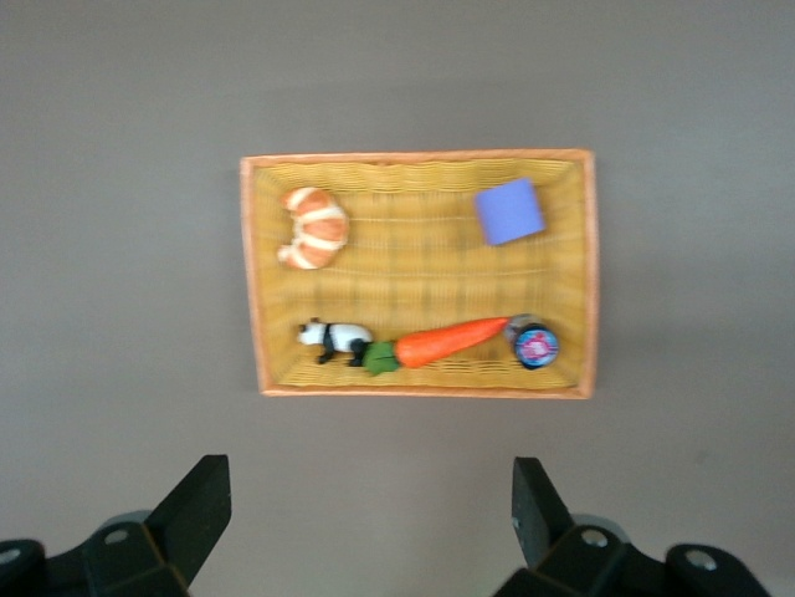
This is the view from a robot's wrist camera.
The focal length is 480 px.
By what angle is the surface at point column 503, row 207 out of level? 8°.
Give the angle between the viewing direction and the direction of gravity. 8°.
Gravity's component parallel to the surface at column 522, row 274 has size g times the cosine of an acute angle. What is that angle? 89°.
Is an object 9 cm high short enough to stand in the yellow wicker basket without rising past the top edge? No.
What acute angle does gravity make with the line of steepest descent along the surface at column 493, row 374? 25°.
